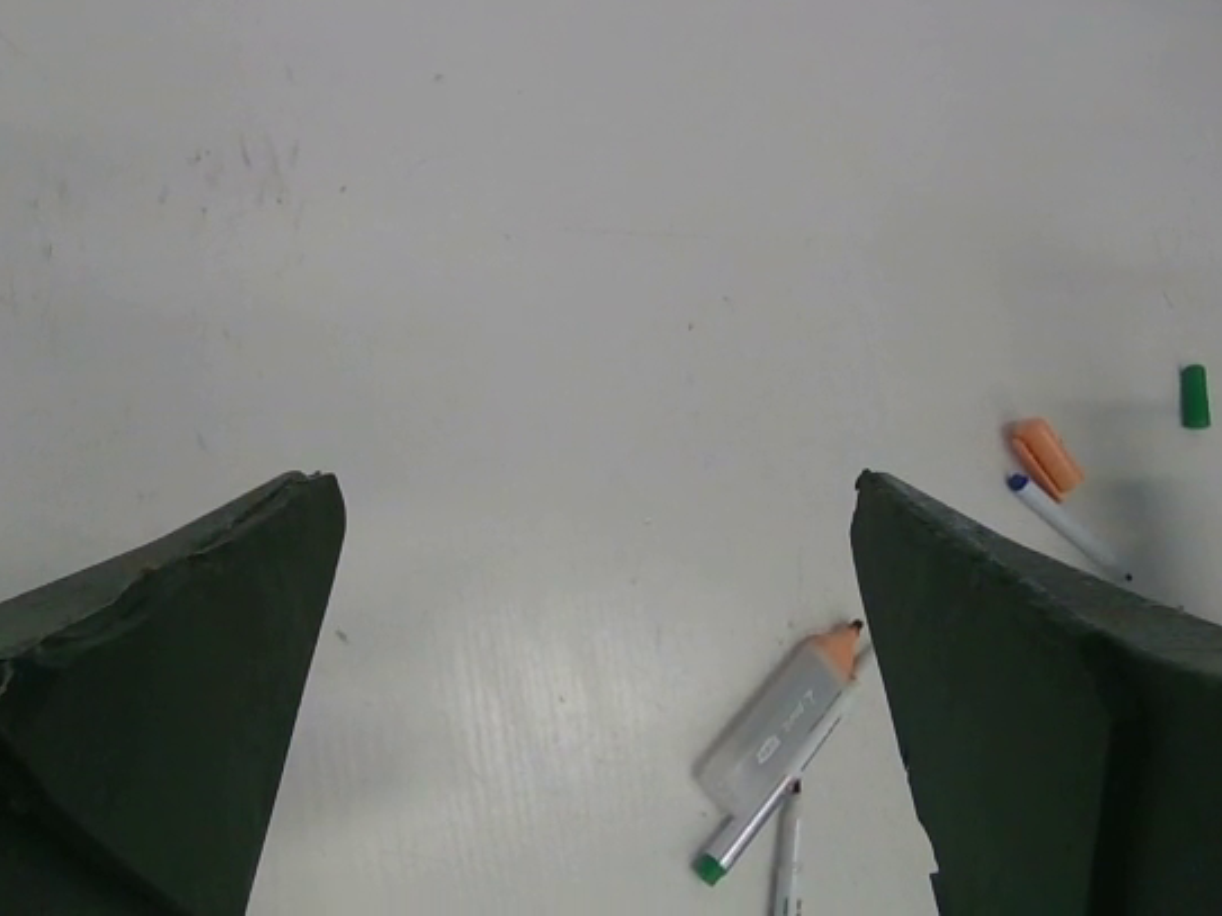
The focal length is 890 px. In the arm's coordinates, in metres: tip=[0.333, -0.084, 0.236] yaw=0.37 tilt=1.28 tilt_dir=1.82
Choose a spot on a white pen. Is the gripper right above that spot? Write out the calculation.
White pen: pixel (1022, 487)
Where the gripper would land: (398, 626)
Gap right in the image ≈ 0.314 m
Gap up in the image ≈ 0.083 m
Image right, in the arm's axes = (cos(yaw), sin(yaw)) = (cos(0.37), sin(0.37)) = (0.932, 0.362)
Image up, in the arm's axes = (-sin(yaw), cos(yaw)) = (-0.362, 0.932)
Move = gap right * image right + gap up * image up = 0.314 * (0.932, 0.362) + 0.083 * (-0.362, 0.932) = (0.263, 0.191) m
Target = tip + move = (0.333, -0.084) + (0.263, 0.191) = (0.596, 0.107) m
Length of the move = sqrt(0.263^2 + 0.191^2) = 0.325 m
Lined up (within 0.02 m)? 0.325 >= 0.02, so no
